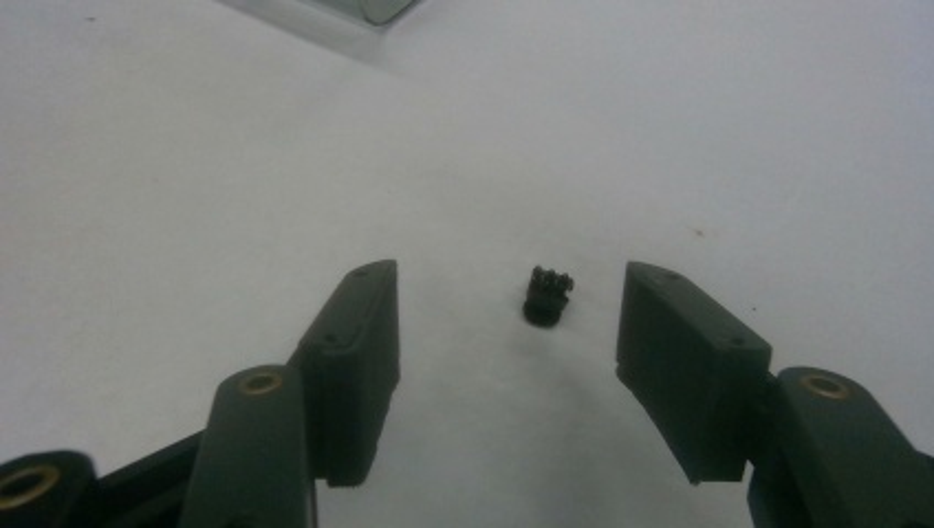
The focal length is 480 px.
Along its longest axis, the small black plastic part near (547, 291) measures 1.5 cm.
